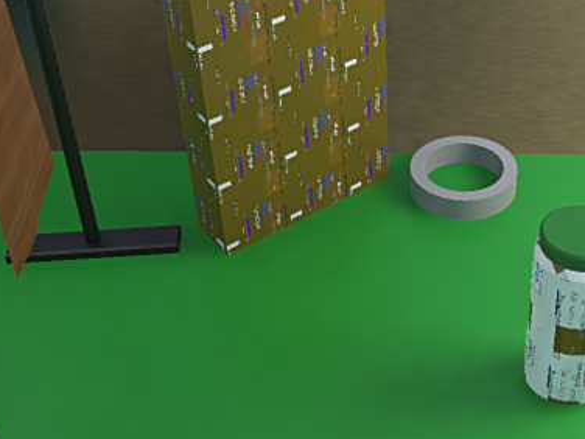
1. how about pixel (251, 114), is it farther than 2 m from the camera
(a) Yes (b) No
(b) No
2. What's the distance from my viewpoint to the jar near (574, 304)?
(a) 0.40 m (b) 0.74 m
(b) 0.74 m
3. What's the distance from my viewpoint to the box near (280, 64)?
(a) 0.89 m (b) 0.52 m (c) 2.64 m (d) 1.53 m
(a) 0.89 m
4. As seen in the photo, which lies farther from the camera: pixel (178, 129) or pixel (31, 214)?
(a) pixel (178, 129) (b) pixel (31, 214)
(a) pixel (178, 129)
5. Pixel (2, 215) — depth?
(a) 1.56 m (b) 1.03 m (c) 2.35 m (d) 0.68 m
(d) 0.68 m
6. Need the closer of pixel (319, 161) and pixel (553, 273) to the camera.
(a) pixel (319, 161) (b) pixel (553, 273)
(b) pixel (553, 273)
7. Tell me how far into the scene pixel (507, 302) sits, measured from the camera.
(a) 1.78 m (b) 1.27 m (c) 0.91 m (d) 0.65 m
(c) 0.91 m
